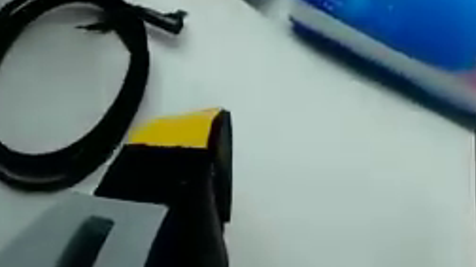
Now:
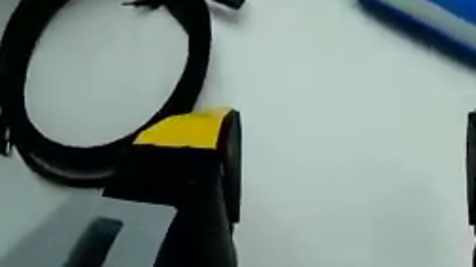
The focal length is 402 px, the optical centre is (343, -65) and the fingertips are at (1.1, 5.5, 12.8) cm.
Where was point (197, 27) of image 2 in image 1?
[138, 50]
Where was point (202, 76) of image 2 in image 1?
[140, 95]
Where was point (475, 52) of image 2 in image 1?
[402, 78]
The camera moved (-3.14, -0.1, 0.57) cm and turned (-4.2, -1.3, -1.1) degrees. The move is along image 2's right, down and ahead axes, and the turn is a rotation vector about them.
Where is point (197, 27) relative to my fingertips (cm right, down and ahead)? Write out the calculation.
Match in image 1: (138, 50)
Lens distortion: too large to triangulate
Estimated depth ≈ 17.5 cm
Right of the camera ≈ -6.8 cm
Down from the camera ≈ 4.3 cm
From the fingertips = (right, down, depth) - fingertips = (-6.8, 4.3, 17.5) - (1.1, 5.5, 12.8) = (-7.9, -1.2, 4.7) cm
Would closing now pinch that exact spot? no
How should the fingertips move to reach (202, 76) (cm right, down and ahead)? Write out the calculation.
Match in image 1: (140, 95)
Lens distortion: too large to triangulate
Estimated depth ≈ 15.6 cm
Right of the camera ≈ -6.0 cm
Down from the camera ≈ 6.0 cm
From the fingertips = (right, down, depth) - fingertips = (-6.0, 6.0, 15.6) - (1.1, 5.5, 12.8) = (-7.1, 0.5, 2.8) cm
Would closing now pinch that exact spot? no
